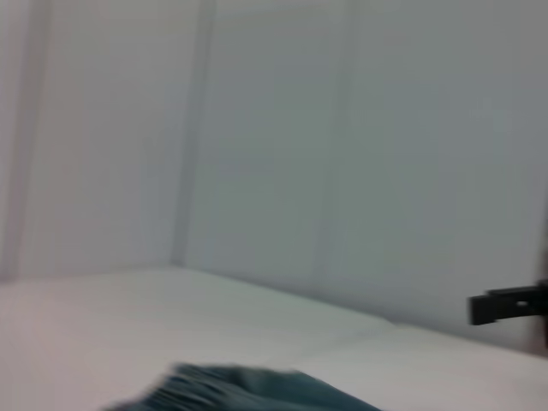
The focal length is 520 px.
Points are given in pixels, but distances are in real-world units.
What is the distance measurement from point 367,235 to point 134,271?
0.511m

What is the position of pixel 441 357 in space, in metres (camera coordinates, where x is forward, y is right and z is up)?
(0.713, 0.234, -0.203)

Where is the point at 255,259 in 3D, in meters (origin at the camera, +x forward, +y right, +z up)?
(1.118, -0.028, -0.109)

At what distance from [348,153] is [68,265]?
584 mm

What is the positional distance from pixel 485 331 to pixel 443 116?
1.166ft

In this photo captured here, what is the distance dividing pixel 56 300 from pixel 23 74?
398 mm

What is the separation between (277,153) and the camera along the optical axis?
3.573 ft

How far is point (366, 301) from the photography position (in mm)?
956

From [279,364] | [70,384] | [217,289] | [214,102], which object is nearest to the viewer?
[70,384]

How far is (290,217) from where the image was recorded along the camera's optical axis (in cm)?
106.4

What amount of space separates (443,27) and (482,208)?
31.2cm

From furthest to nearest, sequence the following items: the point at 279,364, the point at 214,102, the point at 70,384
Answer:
the point at 214,102 > the point at 279,364 > the point at 70,384

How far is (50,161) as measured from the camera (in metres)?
0.978

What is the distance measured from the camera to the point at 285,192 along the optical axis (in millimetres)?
1074

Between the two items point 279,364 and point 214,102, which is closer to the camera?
point 279,364

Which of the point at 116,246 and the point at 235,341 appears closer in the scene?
the point at 235,341

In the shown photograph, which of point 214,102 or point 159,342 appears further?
point 214,102

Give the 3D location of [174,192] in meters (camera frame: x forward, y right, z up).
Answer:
(1.197, -0.216, 0.037)

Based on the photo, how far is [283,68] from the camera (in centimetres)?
108.6

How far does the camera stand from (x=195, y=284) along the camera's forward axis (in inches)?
41.71

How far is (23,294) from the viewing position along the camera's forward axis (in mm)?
875

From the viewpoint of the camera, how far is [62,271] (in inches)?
40.07

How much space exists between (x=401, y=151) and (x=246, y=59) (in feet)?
1.401
